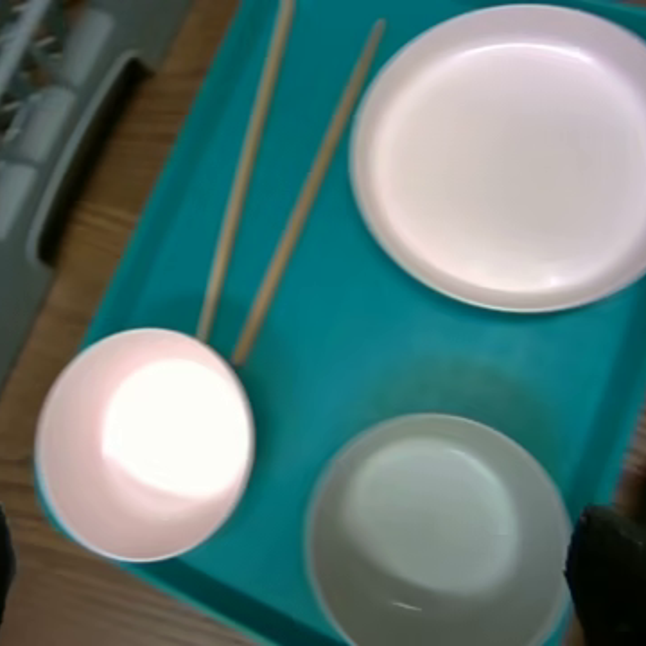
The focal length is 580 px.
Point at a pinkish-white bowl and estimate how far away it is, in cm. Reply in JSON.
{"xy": [151, 440], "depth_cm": 33.5}
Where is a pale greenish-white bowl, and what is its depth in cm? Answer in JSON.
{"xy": [436, 528], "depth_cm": 30.3}
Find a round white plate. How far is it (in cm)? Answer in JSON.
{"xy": [526, 151], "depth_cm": 33.7}
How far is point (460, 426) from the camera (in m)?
0.30
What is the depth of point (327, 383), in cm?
33.7
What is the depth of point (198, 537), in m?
0.28
